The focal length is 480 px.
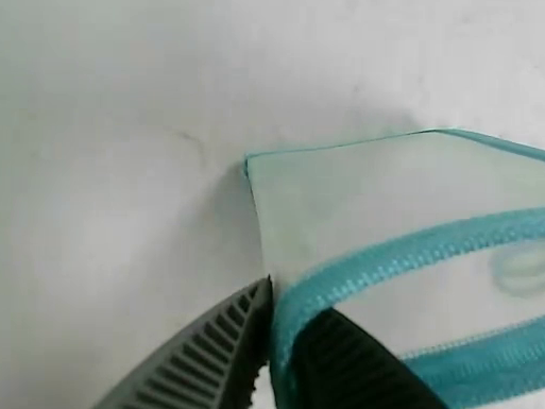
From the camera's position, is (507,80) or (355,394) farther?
(507,80)

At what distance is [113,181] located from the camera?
308mm

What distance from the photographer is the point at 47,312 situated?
305mm

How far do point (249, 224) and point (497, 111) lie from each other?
170 mm

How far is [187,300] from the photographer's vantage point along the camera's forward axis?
30.0cm

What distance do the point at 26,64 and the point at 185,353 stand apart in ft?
0.928

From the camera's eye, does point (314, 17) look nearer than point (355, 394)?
No

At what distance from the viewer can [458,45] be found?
296 mm

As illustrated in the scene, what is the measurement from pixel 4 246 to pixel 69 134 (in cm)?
8.0

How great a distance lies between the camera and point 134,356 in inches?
11.84

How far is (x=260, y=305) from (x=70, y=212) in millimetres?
221

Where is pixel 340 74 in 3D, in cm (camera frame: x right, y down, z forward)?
(4.3, -8.2, 30.0)

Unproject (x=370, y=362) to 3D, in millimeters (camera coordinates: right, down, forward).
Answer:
(21, 33, 101)

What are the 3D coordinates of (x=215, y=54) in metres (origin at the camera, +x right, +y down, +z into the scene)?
(-0.037, -0.096, 0.308)

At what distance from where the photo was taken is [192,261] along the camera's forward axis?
0.301 meters

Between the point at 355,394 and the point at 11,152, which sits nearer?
the point at 355,394

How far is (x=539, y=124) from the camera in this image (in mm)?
290

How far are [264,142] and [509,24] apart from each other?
0.172m

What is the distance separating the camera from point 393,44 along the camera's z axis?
29.9cm

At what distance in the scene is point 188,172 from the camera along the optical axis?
306mm
